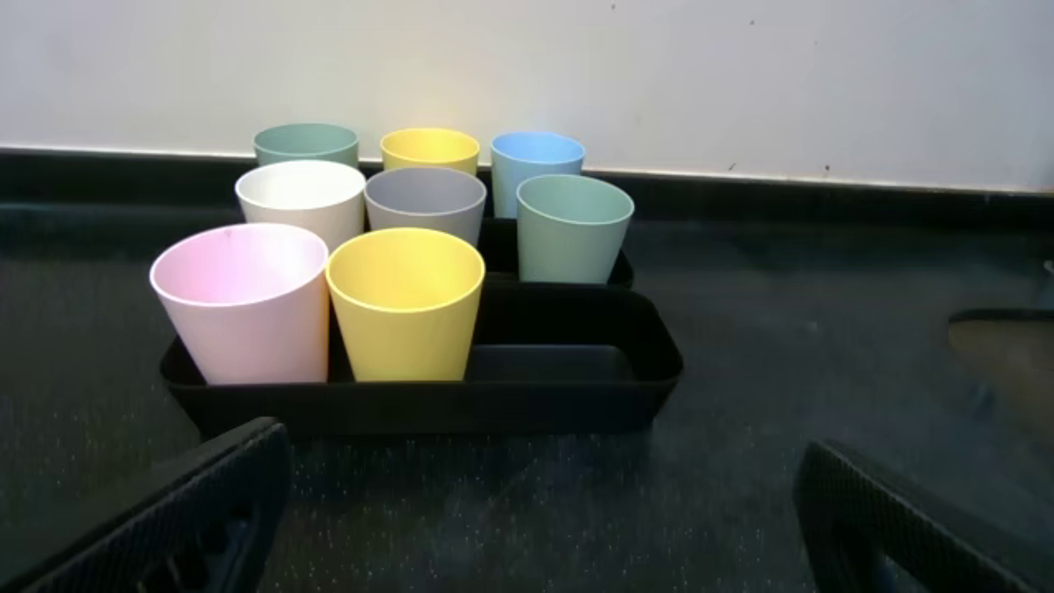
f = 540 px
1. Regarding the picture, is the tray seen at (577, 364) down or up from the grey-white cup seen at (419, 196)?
down
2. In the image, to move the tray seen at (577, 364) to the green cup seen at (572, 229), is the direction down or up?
up
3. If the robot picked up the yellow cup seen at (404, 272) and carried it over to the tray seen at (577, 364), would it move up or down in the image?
down
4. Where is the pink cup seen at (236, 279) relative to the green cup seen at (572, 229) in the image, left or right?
left
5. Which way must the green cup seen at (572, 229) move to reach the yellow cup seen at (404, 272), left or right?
left
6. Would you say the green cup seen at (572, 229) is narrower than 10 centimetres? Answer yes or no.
yes
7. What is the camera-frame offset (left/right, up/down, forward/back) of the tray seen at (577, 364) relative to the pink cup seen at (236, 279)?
right: 17.9 centimetres; down: 5.1 centimetres; forward: 7.0 centimetres
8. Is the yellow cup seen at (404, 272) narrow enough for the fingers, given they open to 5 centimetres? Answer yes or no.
no
